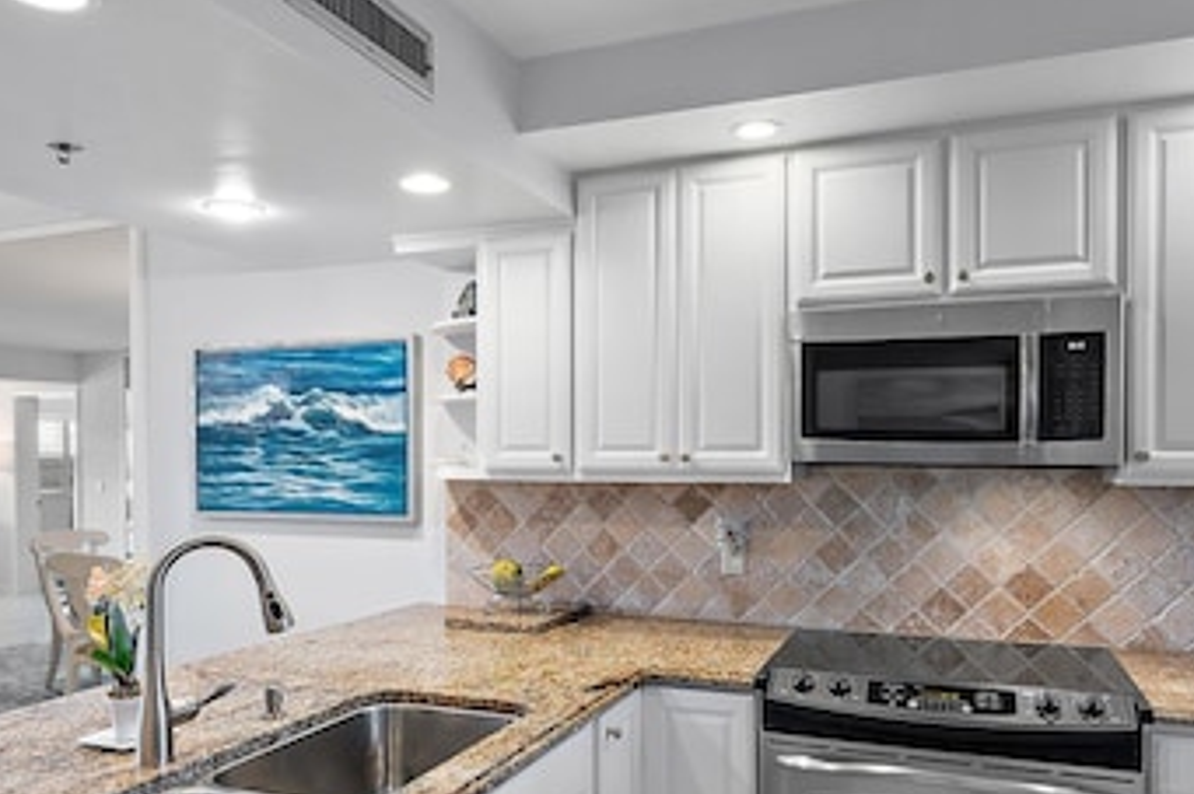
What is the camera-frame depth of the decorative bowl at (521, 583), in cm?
312.3
